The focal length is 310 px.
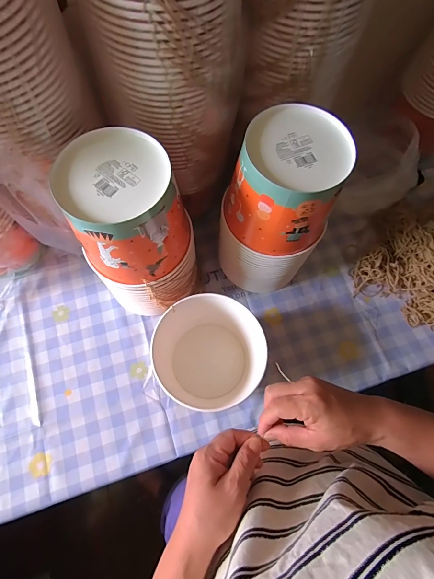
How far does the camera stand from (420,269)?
61.3 cm

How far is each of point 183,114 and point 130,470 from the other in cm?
53.4

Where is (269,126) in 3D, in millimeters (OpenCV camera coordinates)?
(64, -197, 377)

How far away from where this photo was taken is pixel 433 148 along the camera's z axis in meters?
0.68

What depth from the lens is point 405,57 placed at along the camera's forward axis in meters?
0.59

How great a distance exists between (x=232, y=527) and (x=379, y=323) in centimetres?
46.7

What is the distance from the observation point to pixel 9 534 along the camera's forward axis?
44.80 inches

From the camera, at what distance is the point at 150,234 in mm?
358

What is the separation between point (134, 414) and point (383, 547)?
41.8 centimetres

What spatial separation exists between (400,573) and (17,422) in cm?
56.6

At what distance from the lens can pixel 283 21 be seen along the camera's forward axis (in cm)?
33.5

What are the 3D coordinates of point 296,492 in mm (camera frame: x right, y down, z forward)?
(83, 210, 322)

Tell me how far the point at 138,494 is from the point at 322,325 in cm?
103.3

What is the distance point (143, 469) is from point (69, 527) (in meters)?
0.97

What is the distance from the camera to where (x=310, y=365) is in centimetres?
56.7

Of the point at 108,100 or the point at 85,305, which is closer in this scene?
the point at 108,100

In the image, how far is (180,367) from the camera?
55.6 centimetres

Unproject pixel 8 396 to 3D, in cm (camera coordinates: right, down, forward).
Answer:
(-36.3, 18.5, 54.1)

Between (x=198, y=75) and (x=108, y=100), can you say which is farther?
(x=108, y=100)

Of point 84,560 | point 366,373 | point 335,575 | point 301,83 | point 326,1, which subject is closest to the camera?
point 335,575

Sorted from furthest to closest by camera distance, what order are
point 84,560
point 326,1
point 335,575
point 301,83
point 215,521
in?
point 84,560 → point 301,83 → point 326,1 → point 215,521 → point 335,575

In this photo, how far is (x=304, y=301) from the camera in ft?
2.00
